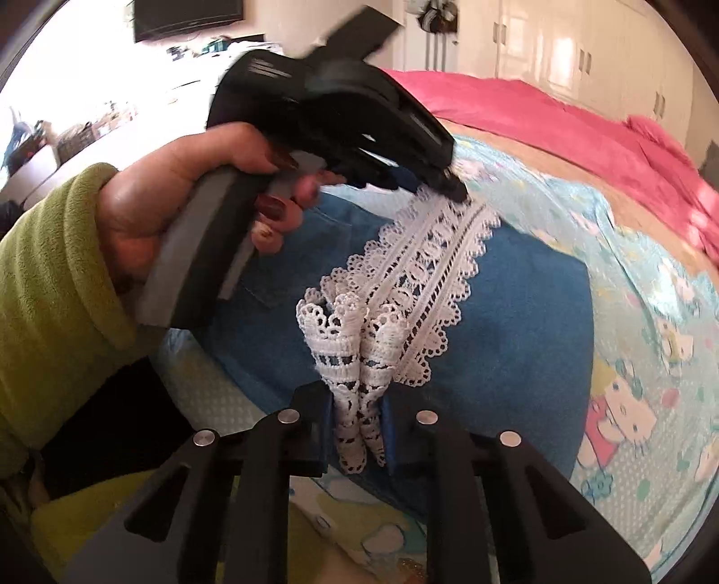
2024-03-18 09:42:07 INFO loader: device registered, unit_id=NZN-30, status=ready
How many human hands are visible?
One
Estimate depth: the spot at pixel <165, 293>. (Unit: mm)
Roughly 101 mm.
Relative to the camera, is the spot at pixel <417, 505> nearer than the blue denim pants located at <517, 315>?
Yes.
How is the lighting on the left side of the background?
Very bright and overexposed
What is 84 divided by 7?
12
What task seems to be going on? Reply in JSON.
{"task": "handling a white lace strip with grippers"}
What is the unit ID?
NZN-30
